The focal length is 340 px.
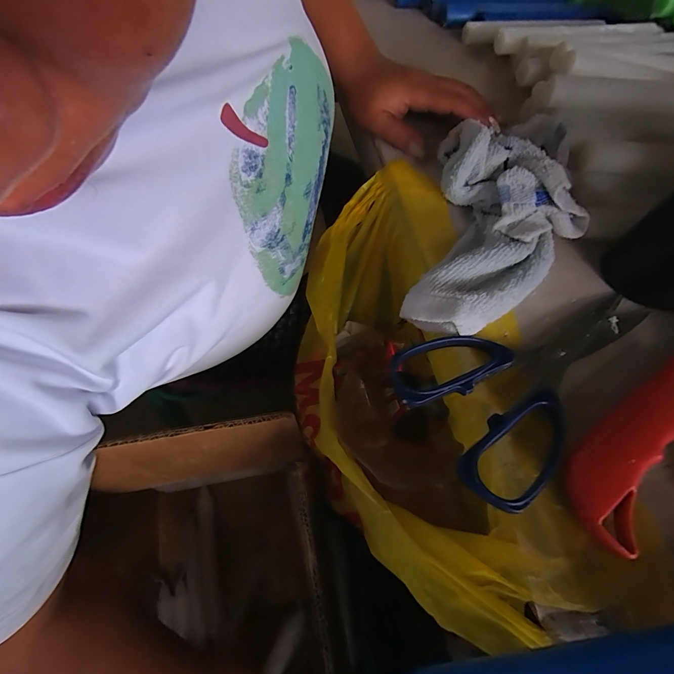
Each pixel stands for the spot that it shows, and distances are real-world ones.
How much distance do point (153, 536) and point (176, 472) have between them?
26.3 centimetres

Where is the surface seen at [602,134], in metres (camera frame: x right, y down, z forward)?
(0.220, -0.167, 0.284)

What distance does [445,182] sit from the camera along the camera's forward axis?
10.88 inches

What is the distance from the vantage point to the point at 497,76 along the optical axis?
1.348ft

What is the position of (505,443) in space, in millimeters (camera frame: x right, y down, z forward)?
(96, 60, 195)

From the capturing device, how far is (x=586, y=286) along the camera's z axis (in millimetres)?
249

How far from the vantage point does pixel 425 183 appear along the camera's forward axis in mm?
303

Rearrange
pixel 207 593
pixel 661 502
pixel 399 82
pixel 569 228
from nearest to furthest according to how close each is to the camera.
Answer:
pixel 661 502 → pixel 569 228 → pixel 399 82 → pixel 207 593

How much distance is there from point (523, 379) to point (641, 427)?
0.190ft

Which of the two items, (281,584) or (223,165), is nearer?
(223,165)

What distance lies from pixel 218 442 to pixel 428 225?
251 millimetres

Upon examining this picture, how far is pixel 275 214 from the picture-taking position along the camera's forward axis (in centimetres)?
22.5

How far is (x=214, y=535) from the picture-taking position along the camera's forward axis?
53.1 centimetres

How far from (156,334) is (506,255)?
223 millimetres

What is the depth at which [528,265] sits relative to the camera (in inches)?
9.15

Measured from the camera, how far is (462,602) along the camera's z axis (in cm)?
20.0

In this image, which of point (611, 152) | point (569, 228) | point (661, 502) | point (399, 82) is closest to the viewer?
point (661, 502)

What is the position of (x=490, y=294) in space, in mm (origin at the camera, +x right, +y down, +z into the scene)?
(94, -26, 211)

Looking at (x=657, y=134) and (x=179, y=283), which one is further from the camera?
(x=657, y=134)

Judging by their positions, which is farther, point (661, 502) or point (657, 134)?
point (657, 134)

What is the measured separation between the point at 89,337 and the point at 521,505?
0.705 feet

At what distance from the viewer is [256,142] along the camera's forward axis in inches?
8.27

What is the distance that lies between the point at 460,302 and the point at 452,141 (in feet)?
0.599
